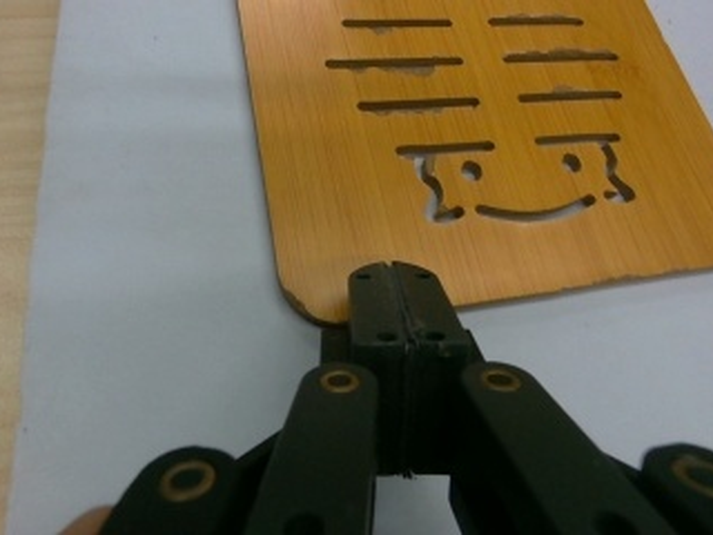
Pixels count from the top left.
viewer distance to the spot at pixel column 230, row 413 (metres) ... 0.086
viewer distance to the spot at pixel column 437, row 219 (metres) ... 0.109
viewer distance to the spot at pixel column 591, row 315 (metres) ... 0.107
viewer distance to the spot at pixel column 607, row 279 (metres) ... 0.114
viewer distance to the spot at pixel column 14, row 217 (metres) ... 0.127
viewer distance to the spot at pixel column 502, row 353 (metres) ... 0.100
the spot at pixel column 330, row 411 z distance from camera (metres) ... 0.061
